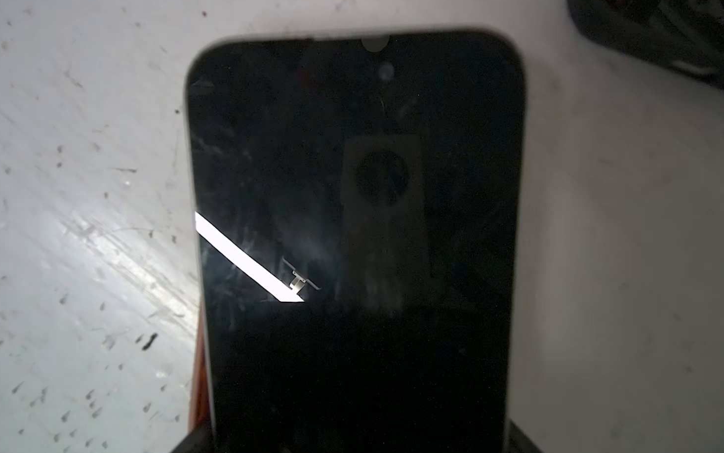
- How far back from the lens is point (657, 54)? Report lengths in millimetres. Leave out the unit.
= 86
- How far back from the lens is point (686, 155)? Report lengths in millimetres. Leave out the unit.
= 94
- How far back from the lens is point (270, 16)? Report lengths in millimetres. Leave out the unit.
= 86
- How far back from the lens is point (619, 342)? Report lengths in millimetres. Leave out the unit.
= 98
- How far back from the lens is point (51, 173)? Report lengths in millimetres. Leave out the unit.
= 86
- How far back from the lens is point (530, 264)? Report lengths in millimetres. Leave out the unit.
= 95
